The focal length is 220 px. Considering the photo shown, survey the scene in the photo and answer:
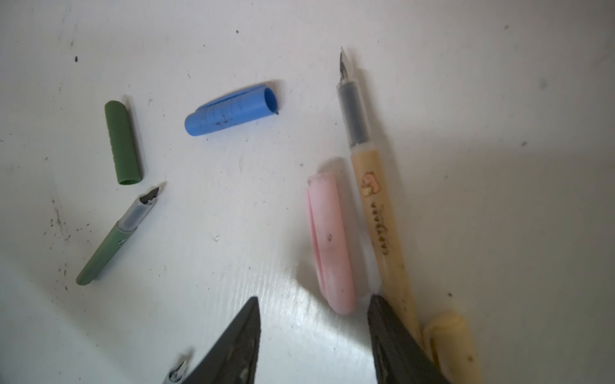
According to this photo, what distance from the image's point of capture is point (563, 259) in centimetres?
7.4

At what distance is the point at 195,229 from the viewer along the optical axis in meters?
0.14

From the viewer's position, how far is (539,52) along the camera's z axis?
0.248 feet

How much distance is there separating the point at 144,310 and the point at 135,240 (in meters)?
0.05

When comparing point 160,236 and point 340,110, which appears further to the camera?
point 160,236

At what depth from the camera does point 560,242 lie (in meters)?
0.07

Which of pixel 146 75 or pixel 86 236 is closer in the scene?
pixel 146 75

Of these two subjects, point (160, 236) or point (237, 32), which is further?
point (160, 236)

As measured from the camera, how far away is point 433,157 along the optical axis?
3.46 inches

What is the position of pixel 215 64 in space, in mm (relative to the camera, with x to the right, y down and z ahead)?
(-60, -69, 129)

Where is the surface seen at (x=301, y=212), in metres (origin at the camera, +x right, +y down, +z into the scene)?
(-0.007, 0.013, 0.110)

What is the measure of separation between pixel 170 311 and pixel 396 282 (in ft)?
0.49

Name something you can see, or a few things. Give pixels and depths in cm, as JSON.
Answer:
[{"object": "pink cap", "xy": [329, 239], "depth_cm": 9.6}, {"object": "tan pen", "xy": [379, 213], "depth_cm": 8.8}]

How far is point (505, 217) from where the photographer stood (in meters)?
0.08

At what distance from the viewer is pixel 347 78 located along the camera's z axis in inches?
3.90

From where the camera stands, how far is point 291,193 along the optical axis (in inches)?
4.38

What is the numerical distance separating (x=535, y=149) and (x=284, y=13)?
0.12 meters

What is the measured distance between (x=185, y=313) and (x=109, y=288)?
0.09 meters
